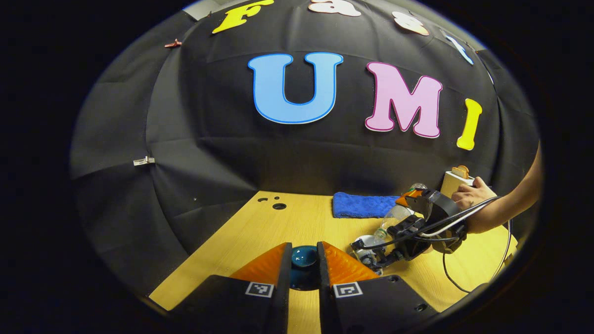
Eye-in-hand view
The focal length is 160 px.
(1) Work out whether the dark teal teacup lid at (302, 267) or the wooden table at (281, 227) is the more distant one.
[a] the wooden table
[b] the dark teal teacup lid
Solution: a
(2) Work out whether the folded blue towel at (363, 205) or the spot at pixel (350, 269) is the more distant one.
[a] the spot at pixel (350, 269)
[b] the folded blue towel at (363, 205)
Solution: b
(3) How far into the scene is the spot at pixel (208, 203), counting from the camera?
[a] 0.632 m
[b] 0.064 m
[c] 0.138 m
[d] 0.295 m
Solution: a
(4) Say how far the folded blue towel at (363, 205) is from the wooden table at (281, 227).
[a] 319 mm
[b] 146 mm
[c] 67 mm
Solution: a
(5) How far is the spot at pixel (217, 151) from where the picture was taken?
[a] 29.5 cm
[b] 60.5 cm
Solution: b
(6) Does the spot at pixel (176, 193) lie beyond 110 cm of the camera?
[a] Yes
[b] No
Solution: b
